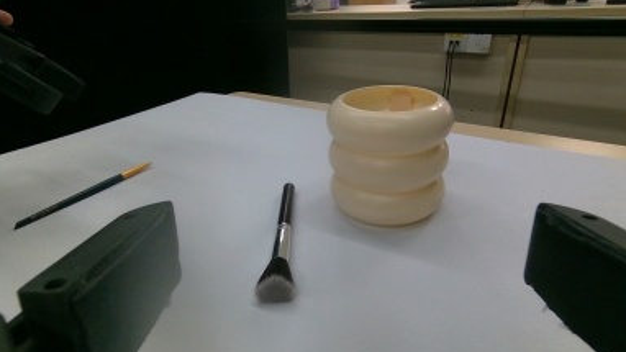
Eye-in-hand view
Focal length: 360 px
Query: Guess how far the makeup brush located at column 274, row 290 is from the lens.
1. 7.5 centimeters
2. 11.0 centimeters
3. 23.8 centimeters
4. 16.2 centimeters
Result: 3.
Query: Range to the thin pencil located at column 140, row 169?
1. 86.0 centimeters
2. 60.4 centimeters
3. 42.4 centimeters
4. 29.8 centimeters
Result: 3.
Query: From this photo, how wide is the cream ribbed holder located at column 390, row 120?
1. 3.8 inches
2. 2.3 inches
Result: 1.
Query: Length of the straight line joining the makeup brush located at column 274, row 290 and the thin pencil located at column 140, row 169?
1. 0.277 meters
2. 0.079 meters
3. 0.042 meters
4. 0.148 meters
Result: 1.
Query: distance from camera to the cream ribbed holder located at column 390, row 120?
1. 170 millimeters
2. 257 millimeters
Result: 2.
